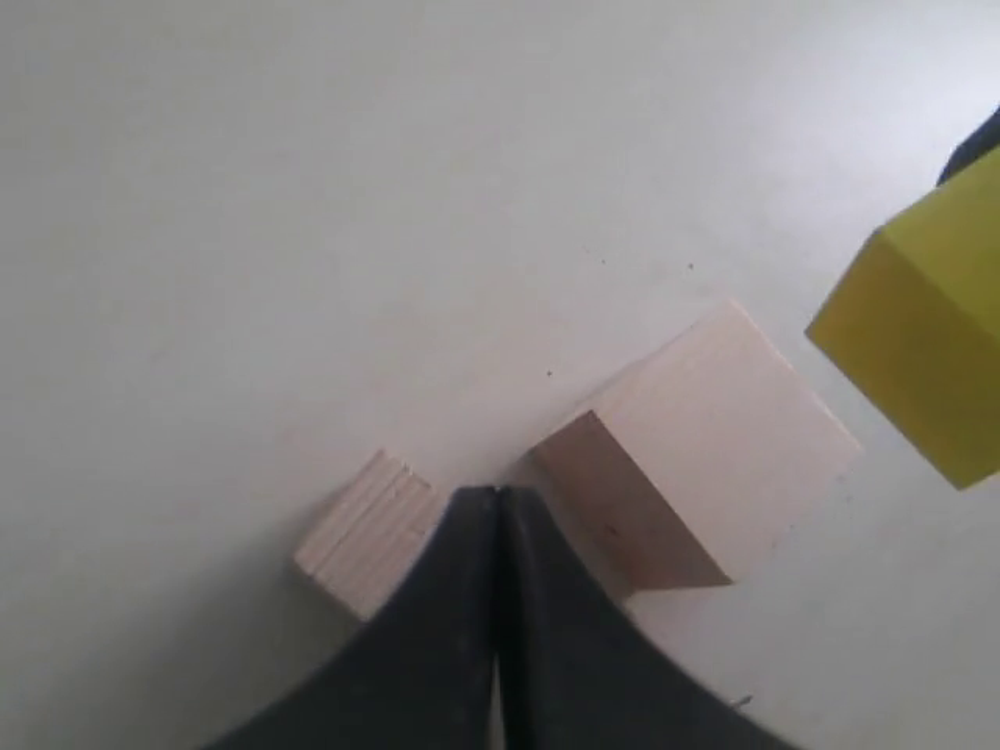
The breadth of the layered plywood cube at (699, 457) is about 10.8 centimeters.
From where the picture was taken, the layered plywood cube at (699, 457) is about 27.8 centimeters away.
